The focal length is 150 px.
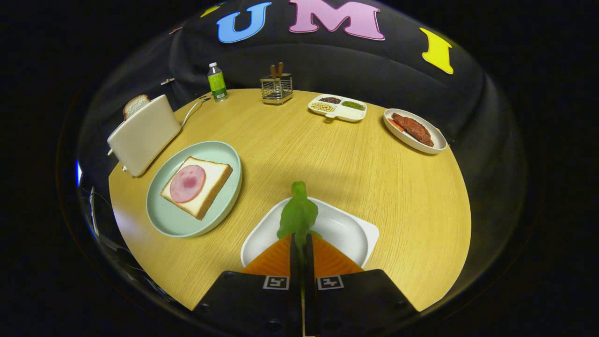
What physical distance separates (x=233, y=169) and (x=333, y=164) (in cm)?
17.4

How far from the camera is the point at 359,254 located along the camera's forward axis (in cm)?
16.1

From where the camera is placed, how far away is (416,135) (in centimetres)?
30.7

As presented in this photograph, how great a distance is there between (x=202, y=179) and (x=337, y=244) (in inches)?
8.96

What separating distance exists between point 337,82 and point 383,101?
0.660 ft

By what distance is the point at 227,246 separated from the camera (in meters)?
0.166

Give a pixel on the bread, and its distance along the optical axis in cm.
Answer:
(197, 186), 19.8 cm

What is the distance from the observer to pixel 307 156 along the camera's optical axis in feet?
0.911

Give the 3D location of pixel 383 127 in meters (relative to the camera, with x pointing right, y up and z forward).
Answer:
(0.217, 0.147, 0.356)

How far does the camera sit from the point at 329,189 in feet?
0.758

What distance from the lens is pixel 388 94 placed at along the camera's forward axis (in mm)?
451

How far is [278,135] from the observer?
0.317 m

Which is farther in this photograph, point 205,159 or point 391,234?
point 205,159

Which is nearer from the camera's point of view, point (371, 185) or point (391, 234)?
point (391, 234)

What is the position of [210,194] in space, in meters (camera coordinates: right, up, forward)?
(-0.140, -0.033, 0.198)

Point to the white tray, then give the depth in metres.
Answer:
(355, 233), 0.179 metres

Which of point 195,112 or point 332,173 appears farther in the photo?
point 195,112

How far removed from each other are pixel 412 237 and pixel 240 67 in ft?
2.987

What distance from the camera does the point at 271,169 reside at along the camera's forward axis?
256mm
